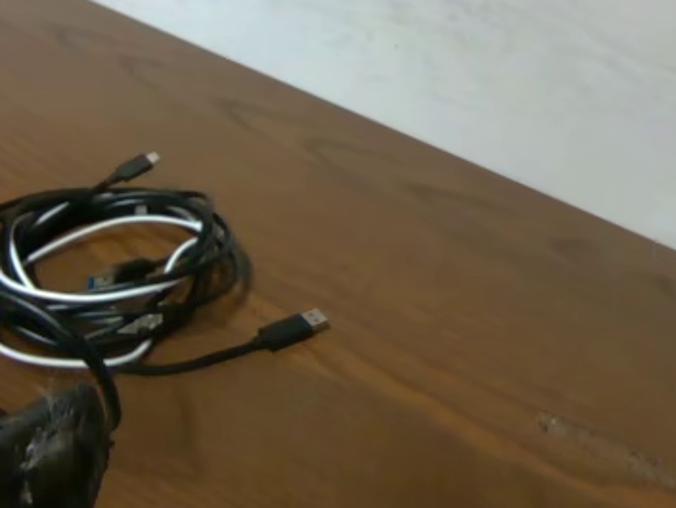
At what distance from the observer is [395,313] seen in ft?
1.313

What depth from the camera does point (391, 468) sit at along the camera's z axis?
0.996ft

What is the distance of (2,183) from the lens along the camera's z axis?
0.417 meters

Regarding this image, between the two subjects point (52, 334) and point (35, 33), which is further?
point (35, 33)

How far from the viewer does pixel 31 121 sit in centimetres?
48.5

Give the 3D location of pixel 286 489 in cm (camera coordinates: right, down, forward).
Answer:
(-2.2, 10.4, 28.4)

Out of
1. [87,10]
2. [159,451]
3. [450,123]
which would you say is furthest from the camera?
[87,10]

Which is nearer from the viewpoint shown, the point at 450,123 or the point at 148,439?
the point at 148,439

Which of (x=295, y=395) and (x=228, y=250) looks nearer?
(x=295, y=395)

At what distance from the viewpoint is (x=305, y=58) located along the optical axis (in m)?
0.652

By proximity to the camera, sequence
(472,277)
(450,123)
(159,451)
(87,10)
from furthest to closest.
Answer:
1. (87,10)
2. (450,123)
3. (472,277)
4. (159,451)

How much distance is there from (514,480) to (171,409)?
0.172 m

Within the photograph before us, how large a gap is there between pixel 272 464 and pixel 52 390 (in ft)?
0.347

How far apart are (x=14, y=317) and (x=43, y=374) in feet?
0.099

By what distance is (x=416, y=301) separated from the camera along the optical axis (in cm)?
41.4

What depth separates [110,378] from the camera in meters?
0.306

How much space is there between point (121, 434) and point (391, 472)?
0.124 metres

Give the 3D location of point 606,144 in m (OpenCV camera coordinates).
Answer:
(0.254, -0.103, 0.560)

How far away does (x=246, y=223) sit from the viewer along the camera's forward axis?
0.442 metres

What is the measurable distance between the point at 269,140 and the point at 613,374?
0.338m

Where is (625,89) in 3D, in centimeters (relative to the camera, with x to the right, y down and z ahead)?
(26.1, -14.9, 53.1)

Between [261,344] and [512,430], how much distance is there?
5.73 inches

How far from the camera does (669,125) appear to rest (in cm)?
52.8
